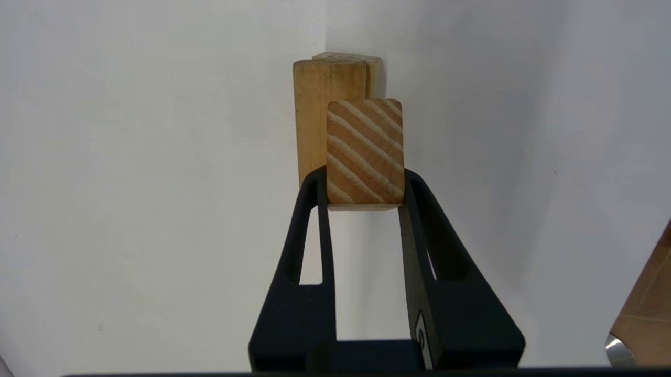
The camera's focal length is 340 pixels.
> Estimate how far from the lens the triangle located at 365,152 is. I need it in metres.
That's 0.108 m.
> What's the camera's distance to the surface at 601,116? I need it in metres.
Looks like 0.166 m.
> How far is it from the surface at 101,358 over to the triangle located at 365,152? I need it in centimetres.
Looks like 39.2 cm.
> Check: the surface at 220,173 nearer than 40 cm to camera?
Yes.
